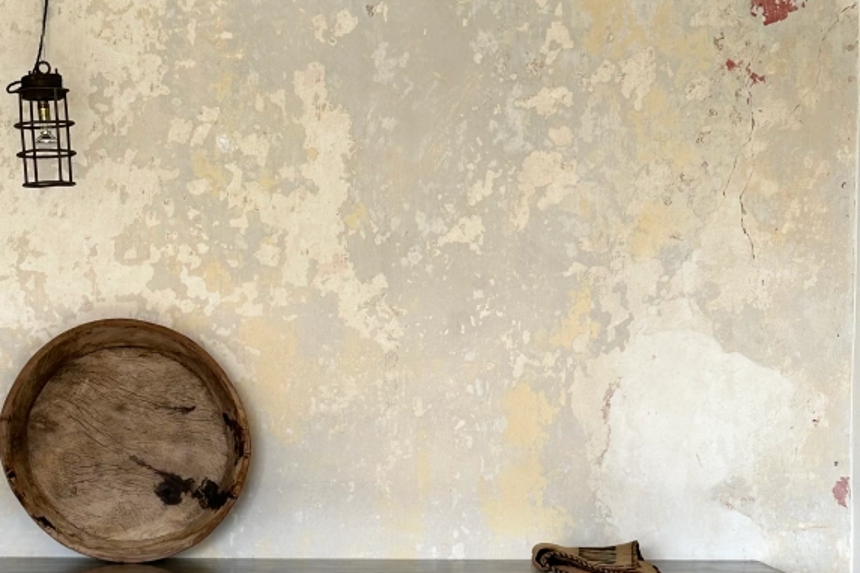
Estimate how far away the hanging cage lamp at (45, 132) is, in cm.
406.6
